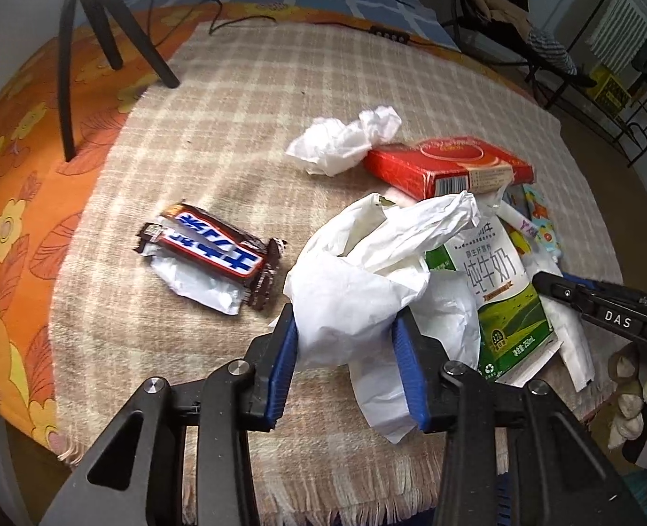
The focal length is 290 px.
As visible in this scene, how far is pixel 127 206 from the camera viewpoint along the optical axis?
0.171 metres

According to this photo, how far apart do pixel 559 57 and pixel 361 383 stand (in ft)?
4.001

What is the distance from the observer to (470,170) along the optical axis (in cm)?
17.0

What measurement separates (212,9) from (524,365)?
63.5 centimetres

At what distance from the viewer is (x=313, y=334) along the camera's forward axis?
0.108 metres

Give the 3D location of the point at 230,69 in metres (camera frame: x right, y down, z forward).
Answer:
(-0.104, -0.202, 0.246)

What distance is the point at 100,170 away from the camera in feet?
0.584

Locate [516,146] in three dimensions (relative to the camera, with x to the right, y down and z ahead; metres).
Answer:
(0.259, -0.154, 0.304)

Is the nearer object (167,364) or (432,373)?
(432,373)

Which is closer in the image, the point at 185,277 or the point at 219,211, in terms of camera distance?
the point at 185,277

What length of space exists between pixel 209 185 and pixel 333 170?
0.089 m

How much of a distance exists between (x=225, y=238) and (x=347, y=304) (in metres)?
0.087

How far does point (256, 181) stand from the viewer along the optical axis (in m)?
0.196

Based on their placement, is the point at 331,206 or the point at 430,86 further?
the point at 430,86

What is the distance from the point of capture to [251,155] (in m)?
0.206

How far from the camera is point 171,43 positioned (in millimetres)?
264

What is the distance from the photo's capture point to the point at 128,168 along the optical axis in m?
0.183

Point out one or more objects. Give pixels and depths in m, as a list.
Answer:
- white bag (357, 291): 0.109 m
